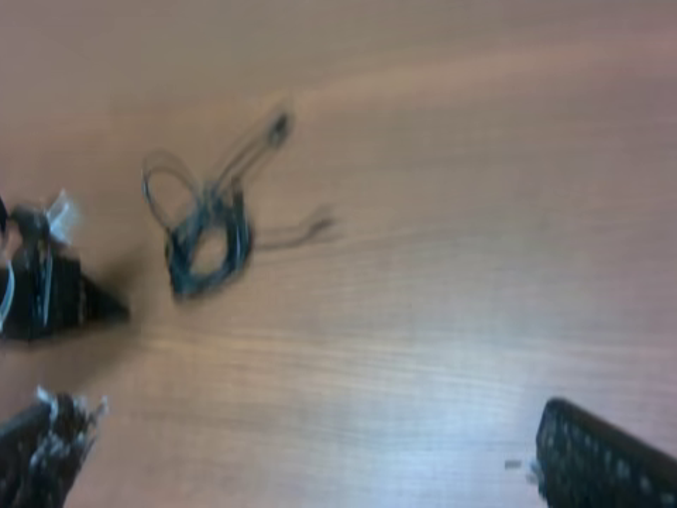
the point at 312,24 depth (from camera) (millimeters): 564
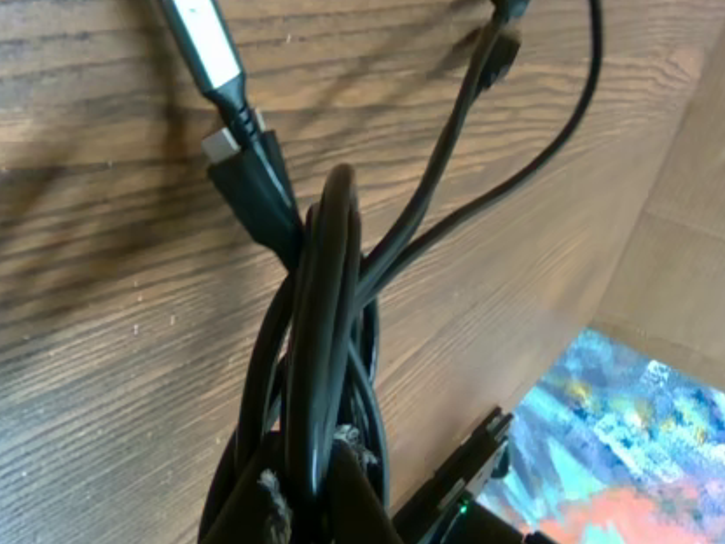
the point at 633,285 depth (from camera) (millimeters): 921
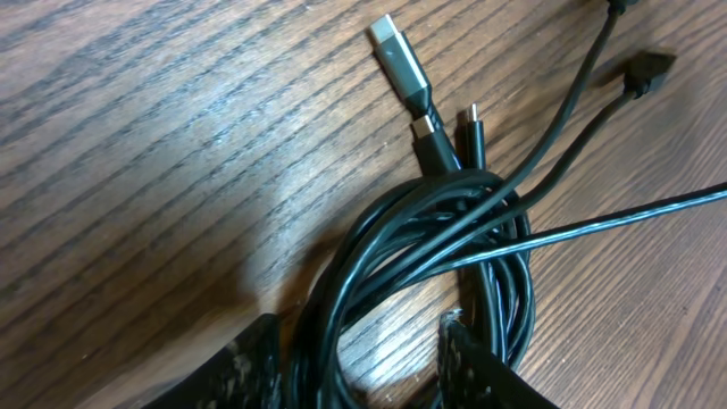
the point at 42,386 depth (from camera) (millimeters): 95
